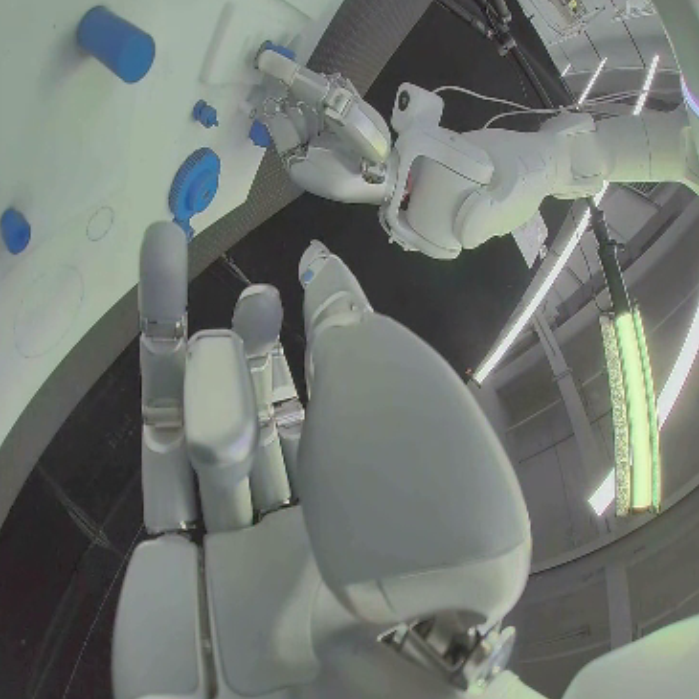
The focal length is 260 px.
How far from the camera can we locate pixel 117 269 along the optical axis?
169 mm

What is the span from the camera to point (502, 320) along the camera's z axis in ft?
3.855

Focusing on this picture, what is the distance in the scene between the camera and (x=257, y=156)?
0.310 m

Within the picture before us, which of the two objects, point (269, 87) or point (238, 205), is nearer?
point (269, 87)

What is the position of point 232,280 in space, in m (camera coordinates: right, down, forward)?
(-0.505, -0.240, 1.036)

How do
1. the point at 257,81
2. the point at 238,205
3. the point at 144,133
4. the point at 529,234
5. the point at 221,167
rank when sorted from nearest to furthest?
the point at 144,133 → the point at 257,81 → the point at 221,167 → the point at 238,205 → the point at 529,234

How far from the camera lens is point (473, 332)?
119.6 centimetres

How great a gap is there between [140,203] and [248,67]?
0.416ft

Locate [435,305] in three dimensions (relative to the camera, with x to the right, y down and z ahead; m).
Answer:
(0.394, -0.160, 1.139)

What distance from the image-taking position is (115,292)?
0.183m

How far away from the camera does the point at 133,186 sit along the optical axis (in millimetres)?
135

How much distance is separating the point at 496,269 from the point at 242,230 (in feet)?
3.610

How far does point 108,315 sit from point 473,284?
1.248 metres

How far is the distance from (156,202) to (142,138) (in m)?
0.064

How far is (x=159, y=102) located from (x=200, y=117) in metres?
0.043

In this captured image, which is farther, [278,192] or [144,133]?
[278,192]

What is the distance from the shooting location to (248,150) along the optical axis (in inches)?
10.87

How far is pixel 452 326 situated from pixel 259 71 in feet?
3.824

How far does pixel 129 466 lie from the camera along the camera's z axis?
559mm

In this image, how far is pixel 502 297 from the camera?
44.74 inches

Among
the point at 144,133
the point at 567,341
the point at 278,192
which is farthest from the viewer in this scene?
the point at 567,341

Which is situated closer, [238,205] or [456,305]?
[238,205]

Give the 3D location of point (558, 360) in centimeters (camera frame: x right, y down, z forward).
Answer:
(217.2, 9.8, 219.5)
